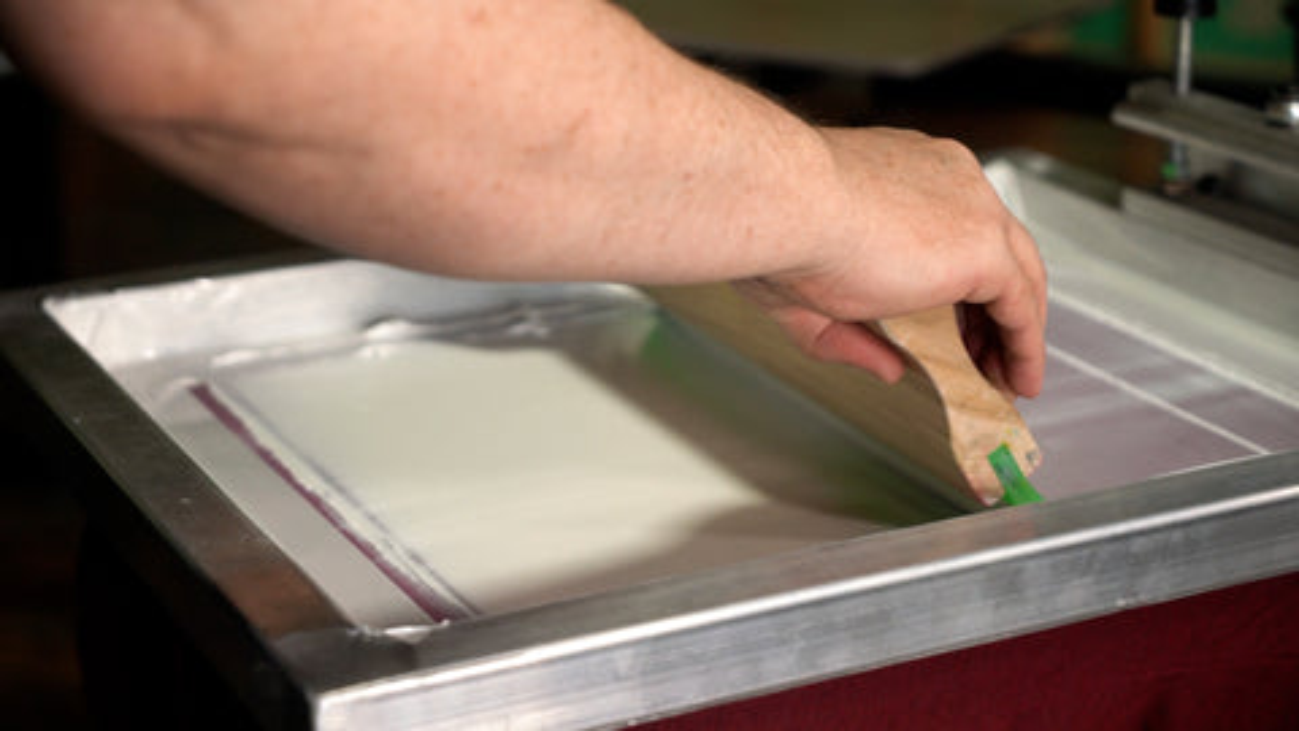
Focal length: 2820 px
Report the depth value at the wooden squeegee handle.
(A) 1.40 meters
(B) 2.77 meters
(C) 5.46 meters
(D) 0.71 meters
(A)
